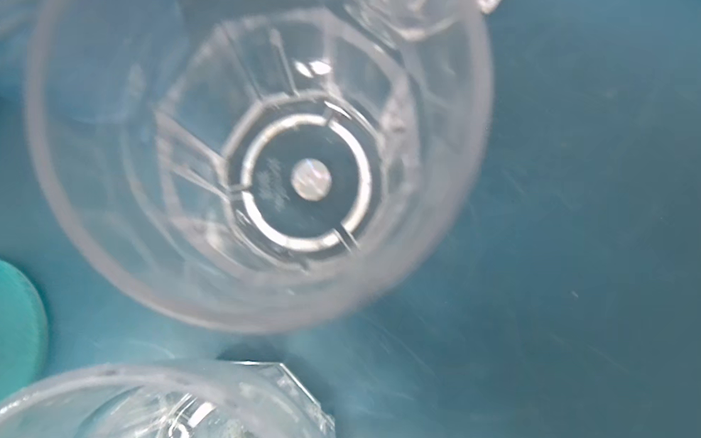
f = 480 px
In camera coordinates, point <510, 43> has a depth of 18.1cm.
A string stretched from point <677, 381> to point <513, 204> would measure 8.0cm.
The image puts point <631, 258> at a depth of 17.1cm.
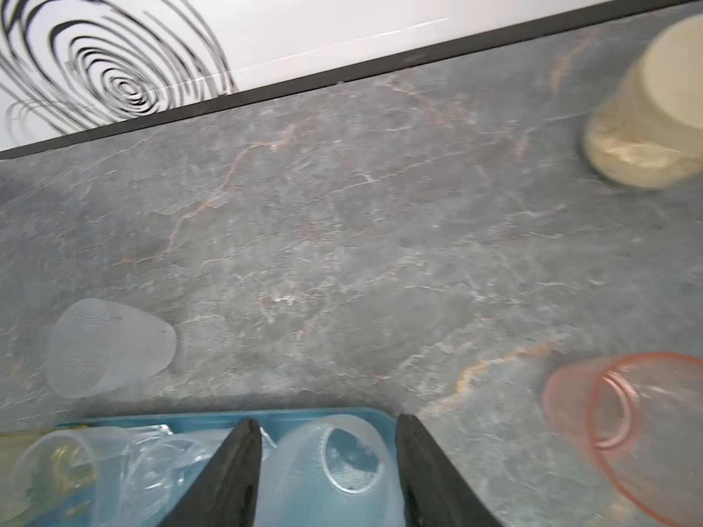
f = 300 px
In camera coordinates, point <163, 116> has a depth of 38.8cm.
A string stretched from point <508, 428> to point <543, 214> would measure 16.3cm.
The image puts point <508, 428> at a depth of 23.2cm.
